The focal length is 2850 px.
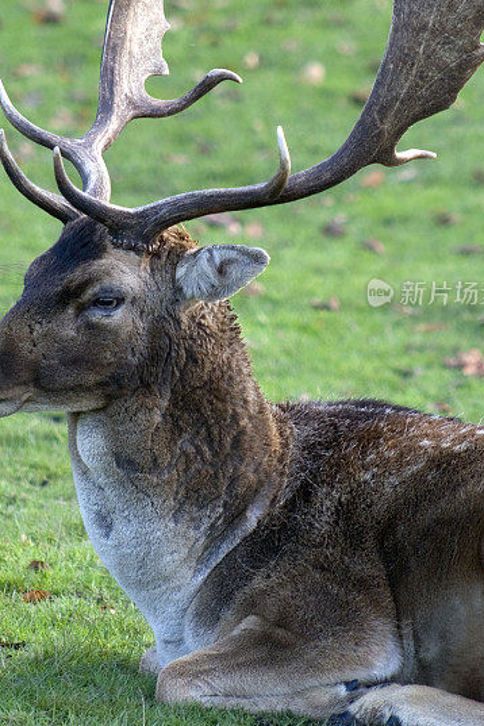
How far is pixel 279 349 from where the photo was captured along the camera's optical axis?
20210mm

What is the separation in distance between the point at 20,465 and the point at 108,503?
15.0ft

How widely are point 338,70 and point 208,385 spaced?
65.6 feet

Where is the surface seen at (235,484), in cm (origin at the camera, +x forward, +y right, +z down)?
(1176, -3, 50)

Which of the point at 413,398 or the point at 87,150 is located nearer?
the point at 87,150

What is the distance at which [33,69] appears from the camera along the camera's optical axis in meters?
30.3

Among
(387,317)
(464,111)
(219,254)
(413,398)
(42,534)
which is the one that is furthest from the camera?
(464,111)

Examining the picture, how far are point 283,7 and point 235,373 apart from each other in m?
22.2

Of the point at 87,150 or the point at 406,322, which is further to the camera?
the point at 406,322

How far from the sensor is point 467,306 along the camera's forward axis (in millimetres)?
22260

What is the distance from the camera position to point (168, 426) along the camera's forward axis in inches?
457

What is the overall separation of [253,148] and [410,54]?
1604cm

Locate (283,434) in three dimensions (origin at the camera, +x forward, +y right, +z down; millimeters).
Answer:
(12349, 178, 310)

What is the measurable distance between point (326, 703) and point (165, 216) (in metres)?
2.10

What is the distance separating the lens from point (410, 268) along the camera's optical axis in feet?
77.4

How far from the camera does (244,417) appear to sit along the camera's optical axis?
11947mm

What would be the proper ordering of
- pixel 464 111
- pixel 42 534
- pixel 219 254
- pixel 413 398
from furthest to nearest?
pixel 464 111
pixel 413 398
pixel 42 534
pixel 219 254

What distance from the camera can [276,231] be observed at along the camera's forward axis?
25.0m

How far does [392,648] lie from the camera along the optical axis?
11075 millimetres

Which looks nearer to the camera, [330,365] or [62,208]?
[62,208]

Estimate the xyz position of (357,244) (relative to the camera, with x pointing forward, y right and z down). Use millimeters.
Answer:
(24772, 1004, -1033)

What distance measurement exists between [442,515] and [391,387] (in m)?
7.81

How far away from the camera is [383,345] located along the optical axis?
2065 centimetres
